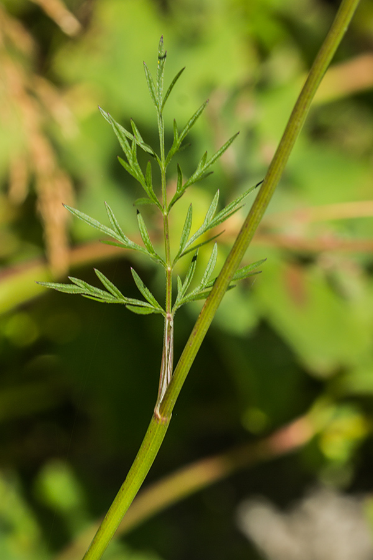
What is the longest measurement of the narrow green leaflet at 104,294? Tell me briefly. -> It measures roughly 2.5 centimetres.
